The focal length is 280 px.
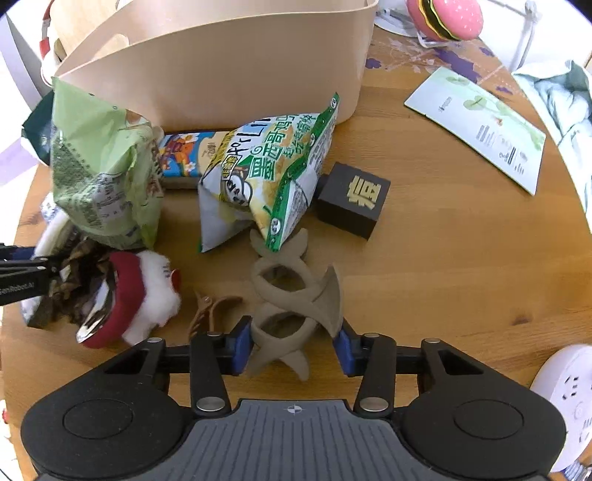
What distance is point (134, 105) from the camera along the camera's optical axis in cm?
18.2

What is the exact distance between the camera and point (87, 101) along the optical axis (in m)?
0.11

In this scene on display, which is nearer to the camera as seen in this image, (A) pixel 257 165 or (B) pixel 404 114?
(A) pixel 257 165

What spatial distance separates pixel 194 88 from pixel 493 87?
1.144ft

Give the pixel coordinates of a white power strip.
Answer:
(566,389)

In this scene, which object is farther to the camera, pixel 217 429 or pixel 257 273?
pixel 257 273

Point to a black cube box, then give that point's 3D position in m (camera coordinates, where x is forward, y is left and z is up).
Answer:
(352, 200), at (0.169, -0.034, 0.038)

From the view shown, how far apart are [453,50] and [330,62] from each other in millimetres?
289

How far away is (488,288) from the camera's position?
0.17 m

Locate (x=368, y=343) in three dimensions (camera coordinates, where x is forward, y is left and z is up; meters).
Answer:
(0.095, -0.026, -0.031)

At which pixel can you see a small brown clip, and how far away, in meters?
(211, 311), 0.174 meters

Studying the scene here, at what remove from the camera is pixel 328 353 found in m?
0.17

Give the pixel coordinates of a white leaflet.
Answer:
[477,126]

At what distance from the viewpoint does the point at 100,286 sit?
0.16 m

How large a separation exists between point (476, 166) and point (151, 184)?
0.26m

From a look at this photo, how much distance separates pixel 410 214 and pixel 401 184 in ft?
0.08

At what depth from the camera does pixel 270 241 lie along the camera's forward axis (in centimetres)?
14.4

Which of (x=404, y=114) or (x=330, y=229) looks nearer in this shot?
(x=330, y=229)

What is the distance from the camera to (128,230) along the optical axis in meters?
0.15

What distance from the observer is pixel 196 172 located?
0.19 meters

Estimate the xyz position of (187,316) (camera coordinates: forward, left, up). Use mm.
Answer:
(180, 79, -40)
